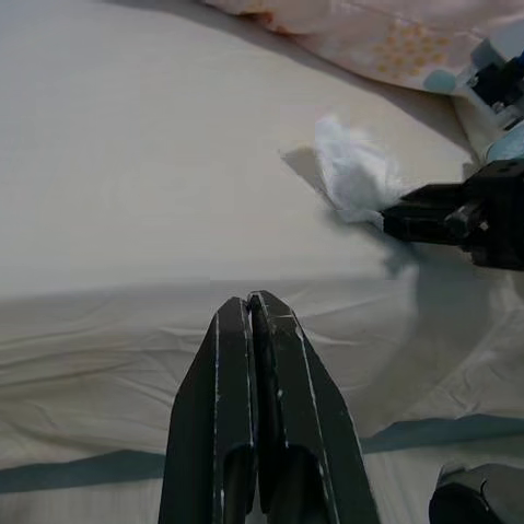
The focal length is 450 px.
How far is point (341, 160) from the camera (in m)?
0.348
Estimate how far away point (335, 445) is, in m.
0.066
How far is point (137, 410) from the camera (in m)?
0.341
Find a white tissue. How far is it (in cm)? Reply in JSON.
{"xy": [361, 179], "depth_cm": 34.1}
